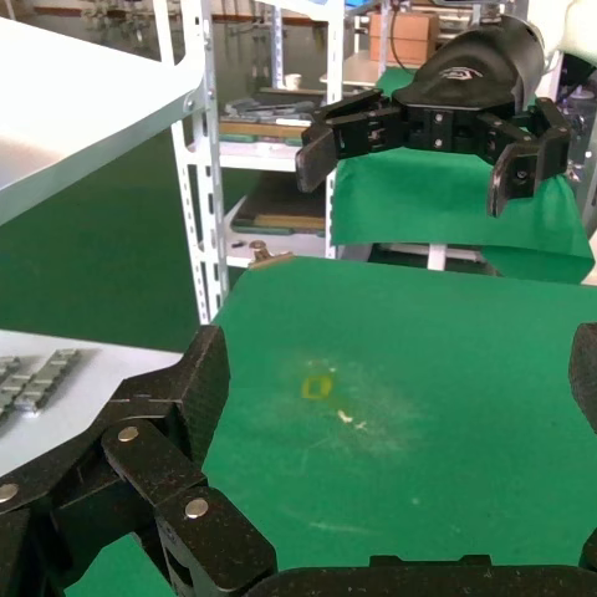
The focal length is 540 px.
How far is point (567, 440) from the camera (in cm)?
54.6
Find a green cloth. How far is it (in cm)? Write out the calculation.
Location: (411, 193)
Edge pixels: (336, 186), (585, 235)
Apparent span = √((585 − 336)² + (235 − 186)²) = 254 px
True span ≈ 63.5 cm
Depth = focal length × true span / apparent span = 540 × 63.5 / 254 = 135.0 cm
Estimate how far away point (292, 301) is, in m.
0.732
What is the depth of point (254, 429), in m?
0.535
